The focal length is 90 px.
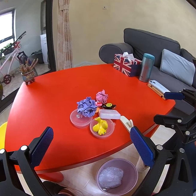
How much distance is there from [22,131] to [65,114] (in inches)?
6.05

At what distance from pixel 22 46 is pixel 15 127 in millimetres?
2774

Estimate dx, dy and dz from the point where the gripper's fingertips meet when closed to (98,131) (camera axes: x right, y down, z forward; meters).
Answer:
(0.011, 0.032, 0.064)

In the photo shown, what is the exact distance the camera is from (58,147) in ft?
0.610

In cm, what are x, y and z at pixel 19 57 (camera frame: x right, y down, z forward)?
(-129.1, -71.2, 101.0)

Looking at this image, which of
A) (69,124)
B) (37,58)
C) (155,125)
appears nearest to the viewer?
(69,124)

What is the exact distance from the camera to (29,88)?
0.375m

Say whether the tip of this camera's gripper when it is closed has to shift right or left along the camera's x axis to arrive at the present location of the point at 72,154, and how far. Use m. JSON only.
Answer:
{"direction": "left", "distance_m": 0.049}

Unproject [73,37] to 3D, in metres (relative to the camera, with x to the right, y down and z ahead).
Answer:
(-0.444, -1.161, 1.468)

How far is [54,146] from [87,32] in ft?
6.201

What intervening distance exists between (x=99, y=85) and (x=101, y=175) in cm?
53.7

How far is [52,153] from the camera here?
17.0 cm

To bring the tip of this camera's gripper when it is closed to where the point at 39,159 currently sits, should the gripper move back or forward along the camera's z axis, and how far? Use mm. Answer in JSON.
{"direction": "back", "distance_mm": 67}

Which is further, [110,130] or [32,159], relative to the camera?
[110,130]

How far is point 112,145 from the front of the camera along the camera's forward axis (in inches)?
7.92

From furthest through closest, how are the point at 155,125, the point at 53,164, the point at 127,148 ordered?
the point at 127,148 > the point at 155,125 > the point at 53,164

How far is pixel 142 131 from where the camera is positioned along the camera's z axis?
23.4 centimetres

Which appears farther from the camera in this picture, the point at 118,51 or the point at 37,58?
the point at 37,58

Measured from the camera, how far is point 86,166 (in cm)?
51.3

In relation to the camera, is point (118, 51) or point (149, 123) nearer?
point (149, 123)

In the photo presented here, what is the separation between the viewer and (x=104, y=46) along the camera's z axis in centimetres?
71.4

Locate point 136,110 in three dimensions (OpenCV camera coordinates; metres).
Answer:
(0.135, 0.043, 0.300)

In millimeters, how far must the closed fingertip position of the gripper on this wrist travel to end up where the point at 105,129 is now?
77

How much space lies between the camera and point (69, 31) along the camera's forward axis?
107.3cm

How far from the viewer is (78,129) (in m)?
0.233

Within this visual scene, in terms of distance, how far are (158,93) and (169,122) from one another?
34.1cm

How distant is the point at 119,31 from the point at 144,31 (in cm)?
49.5
